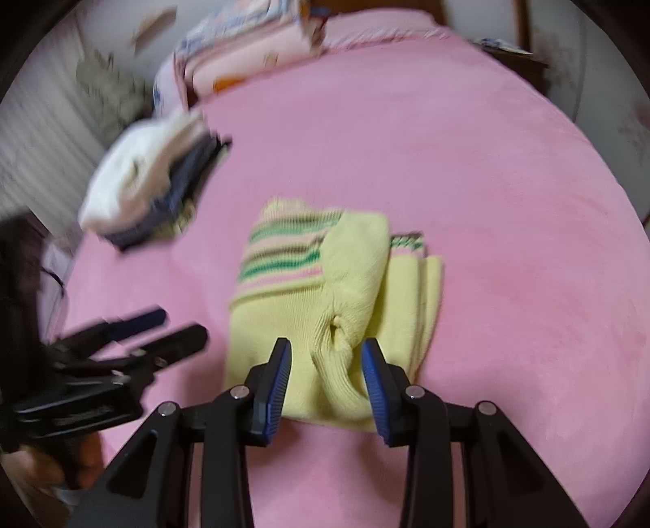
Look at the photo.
Can you estimate how far point (209,384) is from point (130,375)? I need it in inches.
~6.0 inches
How far from the camera would you say point (209,384) is? I need it in inches.
8.9 inches from the camera.
Which is further off, point (185,116) or point (250,134)?
Point (250,134).
Tell me how far it is between point (185,116) and point (337,114). I need it in inches.
It's about 12.4 inches.
Which one is farther, camera-wise: point (130,375) or point (313,293)?
Probably point (313,293).
How far does point (419,198) lie from the point of view of this shot? I need it in inches.
Maybe 10.5 inches.
Say the depth of point (337,114). I need it in inches.
16.7 inches, roughly.
